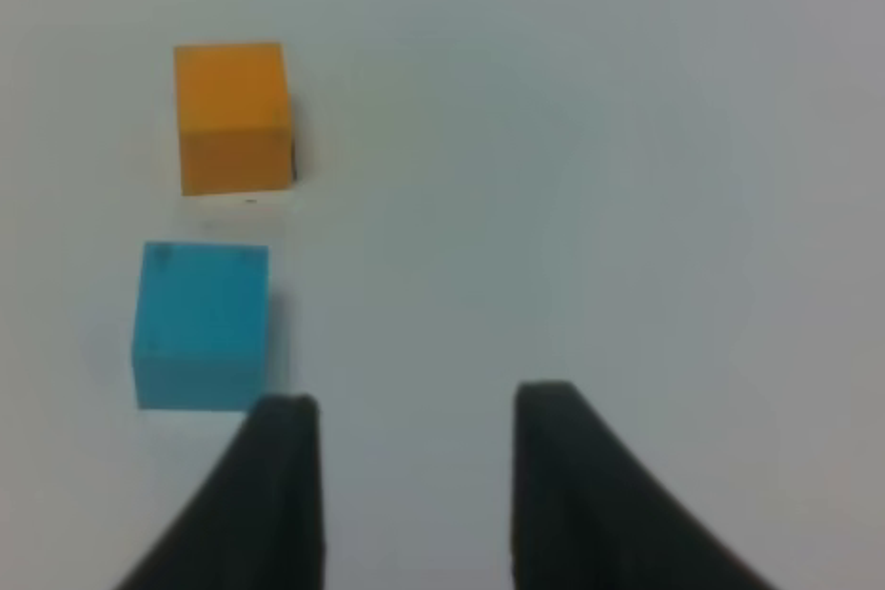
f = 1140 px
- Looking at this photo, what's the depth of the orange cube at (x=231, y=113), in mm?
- I'd estimate 405 millimetres.
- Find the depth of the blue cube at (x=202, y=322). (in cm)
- Roughly 35.7 centimetres.
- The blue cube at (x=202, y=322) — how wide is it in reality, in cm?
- 4.0 centimetres
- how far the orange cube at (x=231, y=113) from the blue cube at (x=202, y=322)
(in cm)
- Around 8.3 centimetres.
